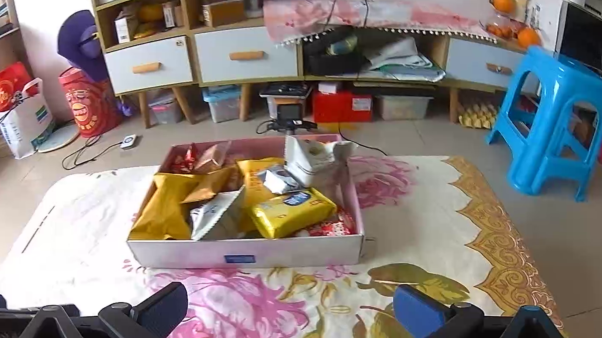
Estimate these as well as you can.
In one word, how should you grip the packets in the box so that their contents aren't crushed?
Gently.

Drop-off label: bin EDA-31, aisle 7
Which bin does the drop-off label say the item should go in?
The label says it should go in bin EDA-31.

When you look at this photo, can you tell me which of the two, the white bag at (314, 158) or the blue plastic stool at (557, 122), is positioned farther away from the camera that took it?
That would be the blue plastic stool.

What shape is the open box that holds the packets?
The box is rectangular, with low sides.

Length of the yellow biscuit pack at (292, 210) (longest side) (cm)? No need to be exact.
Somewhere around 8 centimetres.

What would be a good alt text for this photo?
A shallow box full of packaged snacks sits on a floral-patterned surface in front of a low cabinet.

